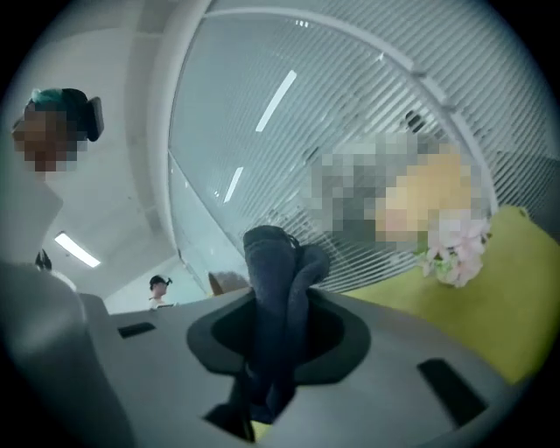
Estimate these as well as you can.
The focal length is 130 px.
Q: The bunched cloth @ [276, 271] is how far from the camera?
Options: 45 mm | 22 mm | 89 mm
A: 89 mm
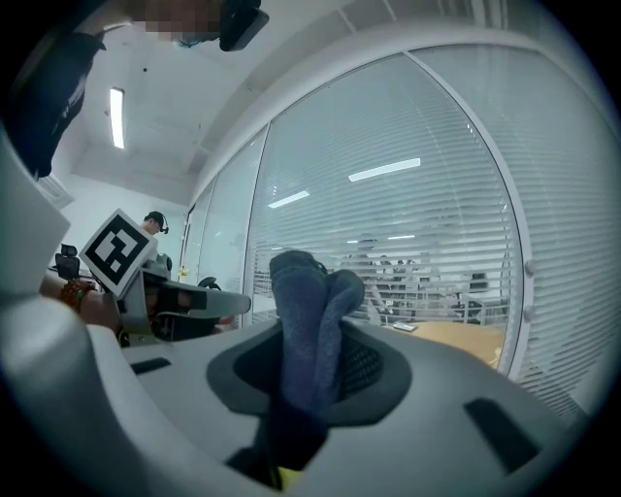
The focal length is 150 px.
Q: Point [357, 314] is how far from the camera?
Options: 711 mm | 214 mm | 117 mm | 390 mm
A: 390 mm
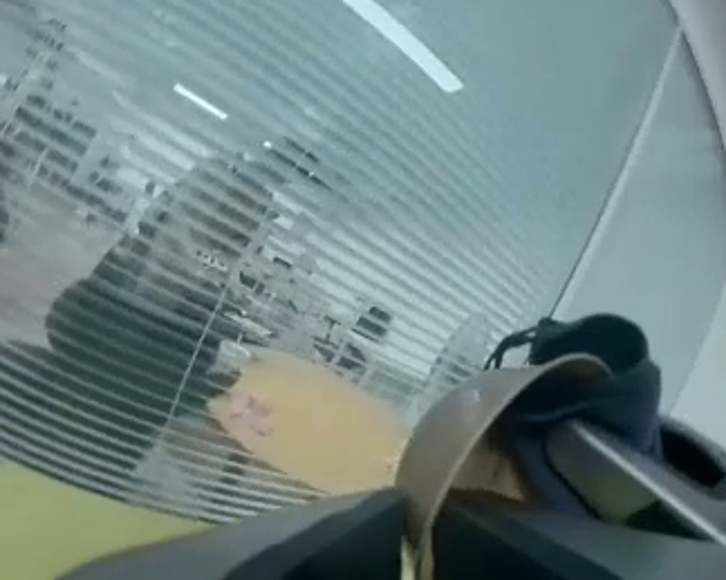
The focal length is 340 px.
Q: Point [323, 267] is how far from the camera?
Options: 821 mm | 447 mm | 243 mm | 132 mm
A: 447 mm
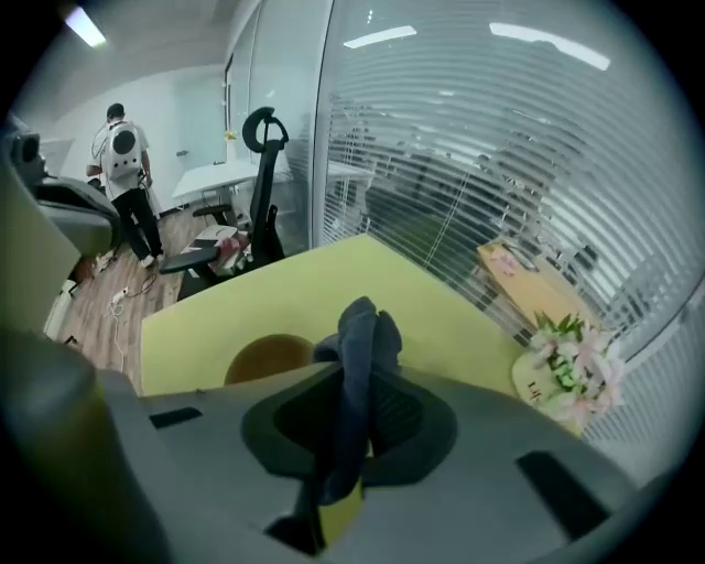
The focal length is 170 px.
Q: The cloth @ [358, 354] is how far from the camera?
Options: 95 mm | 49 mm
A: 95 mm
